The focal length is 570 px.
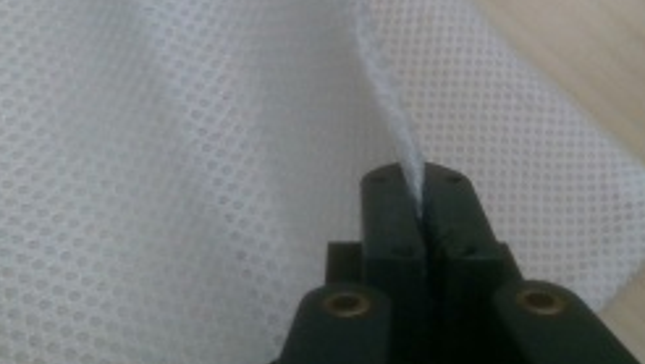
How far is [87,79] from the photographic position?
16.5cm

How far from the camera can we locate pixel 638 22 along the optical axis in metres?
0.217

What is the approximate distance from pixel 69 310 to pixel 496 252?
98mm

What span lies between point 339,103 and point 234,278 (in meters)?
0.050

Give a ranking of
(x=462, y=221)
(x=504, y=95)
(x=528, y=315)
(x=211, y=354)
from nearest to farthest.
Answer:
(x=528, y=315) → (x=462, y=221) → (x=211, y=354) → (x=504, y=95)

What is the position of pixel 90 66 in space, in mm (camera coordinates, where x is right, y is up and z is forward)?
(-66, 33, 166)

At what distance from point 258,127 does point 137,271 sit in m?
0.048

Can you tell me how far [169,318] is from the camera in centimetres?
13.6

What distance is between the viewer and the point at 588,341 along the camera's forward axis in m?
0.062

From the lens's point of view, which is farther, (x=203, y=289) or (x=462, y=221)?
(x=203, y=289)

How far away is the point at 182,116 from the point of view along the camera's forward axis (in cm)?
15.8

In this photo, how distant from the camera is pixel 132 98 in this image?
0.163 metres

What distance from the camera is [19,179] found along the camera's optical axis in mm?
145

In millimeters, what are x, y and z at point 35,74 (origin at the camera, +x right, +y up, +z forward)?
(-80, 30, 163)

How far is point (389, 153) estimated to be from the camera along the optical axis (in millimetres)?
122

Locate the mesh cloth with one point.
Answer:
(129, 95)

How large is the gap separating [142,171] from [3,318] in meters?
0.047
